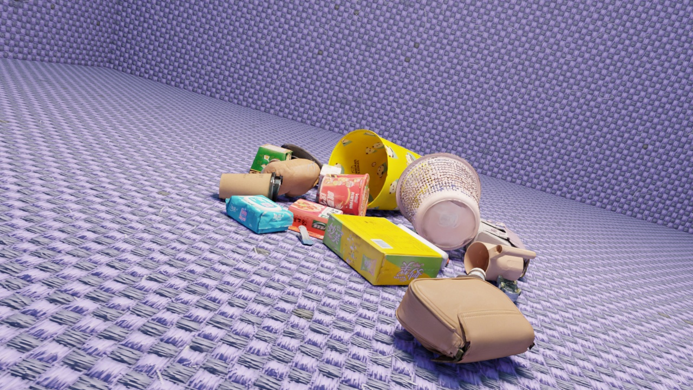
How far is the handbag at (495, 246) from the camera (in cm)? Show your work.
Opposite edges: (470, 242), (526, 270)
Actual size ≈ 16.1 cm
Apparent size = √((526 − 470)² + (270 − 242)²) = 63 px
Focal length ≈ 500 px
Distance = focal length × actual size ÷ apparent size = 500 × 16.1 ÷ 63 = 127.8 cm
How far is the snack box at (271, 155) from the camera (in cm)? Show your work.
Opposite edges: (249, 170), (291, 151)
Actual size ≈ 13.6 cm
Apparent size = √((291 − 249)² + (170 − 151)²) = 46 px
Distance = focal length × actual size ÷ apparent size = 500 × 13.6 ÷ 46 = 147.8 cm
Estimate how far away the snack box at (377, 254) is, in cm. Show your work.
Opposite edges: (328, 219), (435, 277)
Actual size ≈ 25.2 cm
Apparent size = √((435 − 328)² + (277 − 219)²) = 122 px
Distance = focal length × actual size ÷ apparent size = 500 × 25.2 ÷ 122 = 103.3 cm
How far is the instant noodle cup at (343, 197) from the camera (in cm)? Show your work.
Opposite edges: (316, 196), (369, 196)
Actual size ≈ 13.2 cm
Apparent size = 369 − 316 = 53 px
Distance = focal length × actual size ÷ apparent size = 500 × 13.2 ÷ 53 = 124.5 cm
